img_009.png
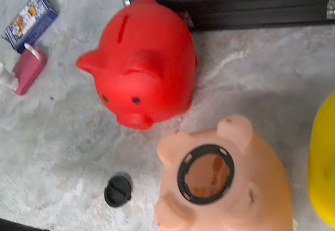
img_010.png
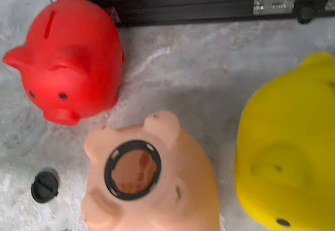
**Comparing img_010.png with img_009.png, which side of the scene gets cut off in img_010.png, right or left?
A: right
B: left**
B

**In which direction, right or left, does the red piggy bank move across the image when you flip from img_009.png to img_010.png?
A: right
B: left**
B

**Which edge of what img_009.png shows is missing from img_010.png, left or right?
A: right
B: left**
B

